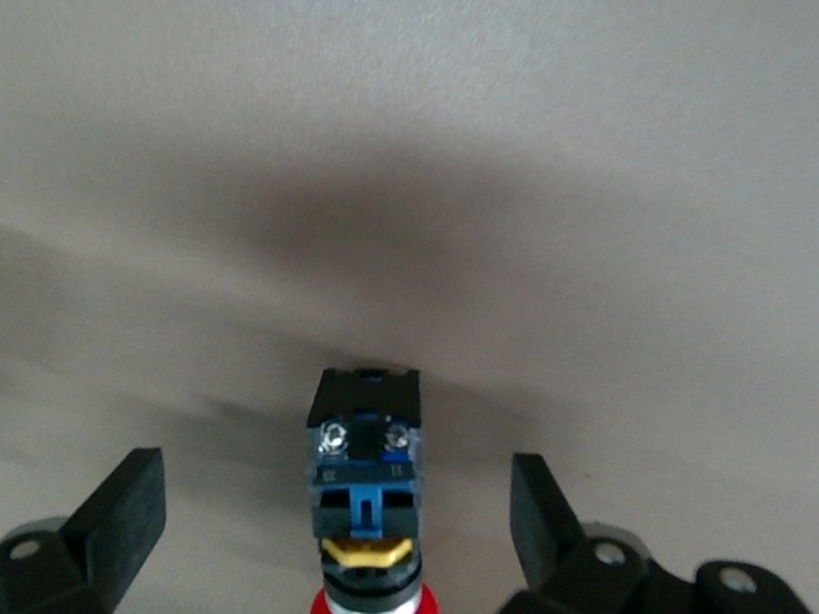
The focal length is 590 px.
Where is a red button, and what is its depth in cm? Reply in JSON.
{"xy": [366, 487], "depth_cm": 15.1}
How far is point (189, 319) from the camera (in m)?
0.179
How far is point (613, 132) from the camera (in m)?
0.159
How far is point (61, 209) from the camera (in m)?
0.173
